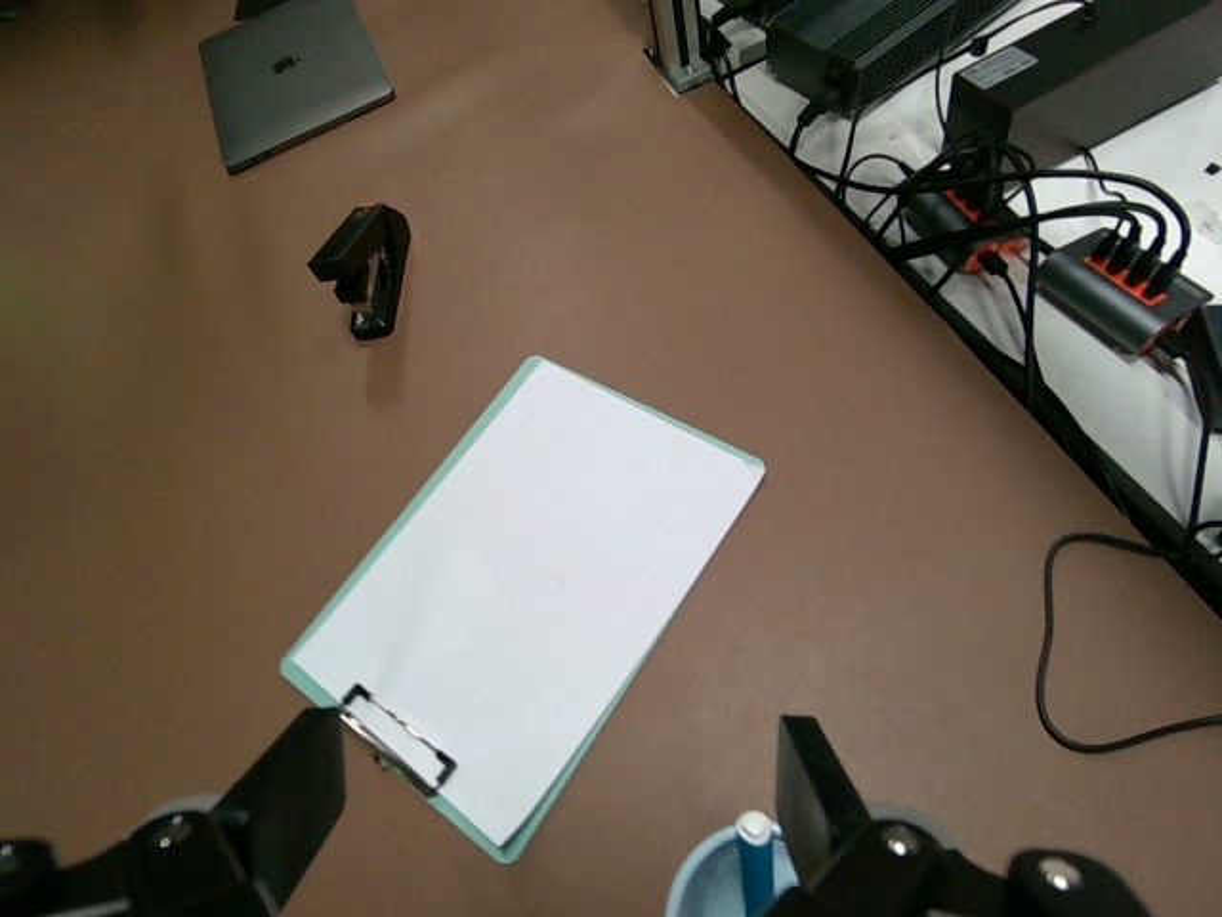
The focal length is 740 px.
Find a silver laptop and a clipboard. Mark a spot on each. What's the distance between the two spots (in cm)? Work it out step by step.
Silver laptop: at (294, 71), depth ≈ 89.8 cm
Clipboard: at (485, 639), depth ≈ 50.1 cm
Gap across the image ≈ 67.2 cm
Depth gap = 89.8 - 50.1 = 39.7 cm
Straight-line distance = sqrt(gap across the image^2 + depth gap^2) = sqrt(67.2^2 + 39.7^2) = 78.1 cm
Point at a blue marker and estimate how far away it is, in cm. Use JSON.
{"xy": [753, 826], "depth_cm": 31.1}
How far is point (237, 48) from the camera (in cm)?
95.8
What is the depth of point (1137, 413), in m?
0.50
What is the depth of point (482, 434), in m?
0.59
